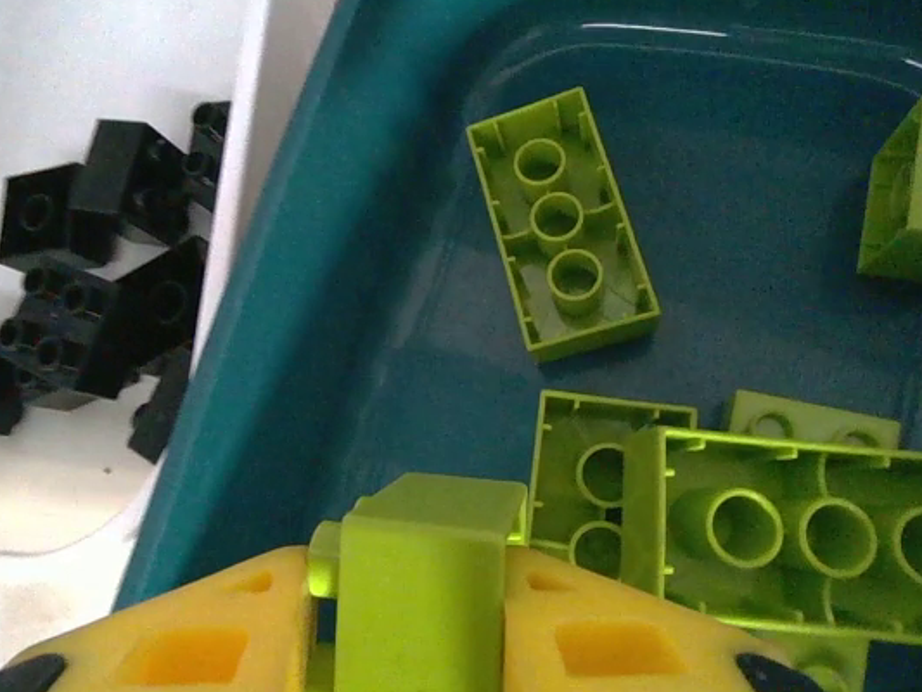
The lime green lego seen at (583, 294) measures 3 cm across.
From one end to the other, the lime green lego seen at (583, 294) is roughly 6 cm.
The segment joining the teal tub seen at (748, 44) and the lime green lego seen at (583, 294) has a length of 9 cm.
